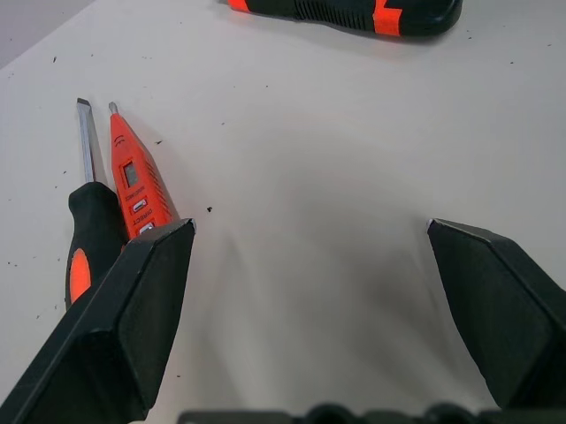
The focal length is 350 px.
<question>Is pixel (479, 274) or is pixel (286, 23) the farther one from the camera?</question>
<answer>Pixel (286, 23).</answer>
<question>How much distance separates the camera from pixel (137, 132), in centimeters?</question>
<answer>Around 17.0 cm.</answer>
<question>camera-to-pixel (141, 146) minus camera-to-pixel (251, 330), in centimeters?</question>
<answer>Around 5.3 cm.</answer>
<question>Tell me which of pixel (243, 215) and pixel (239, 384) is more distant from the lens.</question>
<answer>Pixel (243, 215).</answer>
<question>In three-dimensional space, how far apart are pixel (239, 384) and pixel (479, 274), in centimeters?</question>
<answer>Around 7.0 cm.</answer>
